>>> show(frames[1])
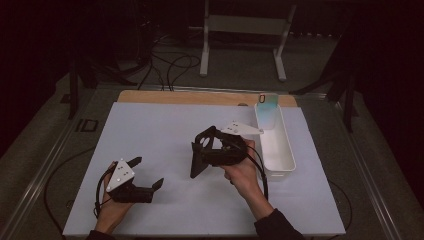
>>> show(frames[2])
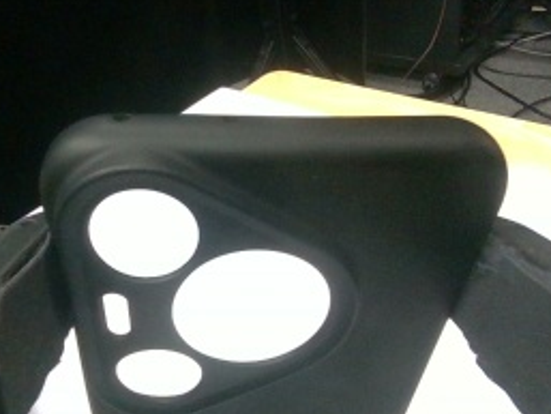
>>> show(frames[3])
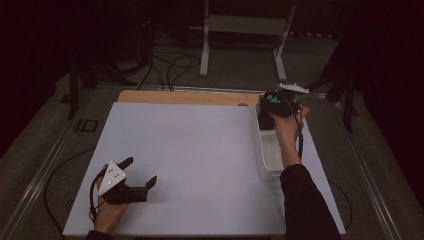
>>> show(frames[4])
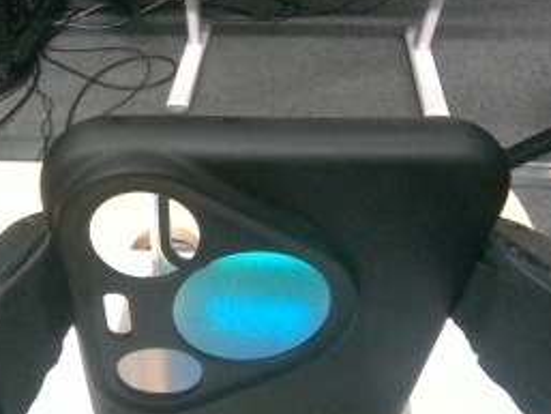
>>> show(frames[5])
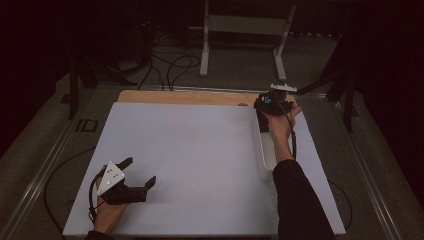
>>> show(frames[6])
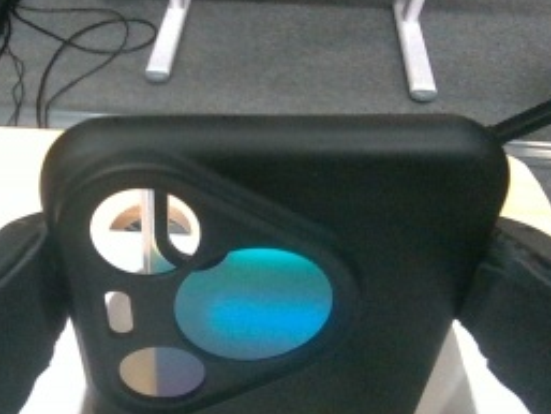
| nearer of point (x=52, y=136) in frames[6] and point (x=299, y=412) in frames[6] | point (x=299, y=412) in frames[6] |
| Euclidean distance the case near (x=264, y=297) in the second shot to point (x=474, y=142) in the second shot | 4.2 cm |
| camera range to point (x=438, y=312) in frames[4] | 9.1 cm |
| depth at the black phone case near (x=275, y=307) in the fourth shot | 8.5 cm |
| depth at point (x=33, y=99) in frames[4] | 139.7 cm |
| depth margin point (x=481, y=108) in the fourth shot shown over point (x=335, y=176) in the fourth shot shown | 138.7 cm |
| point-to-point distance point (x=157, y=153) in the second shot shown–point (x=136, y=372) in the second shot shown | 4.5 cm |
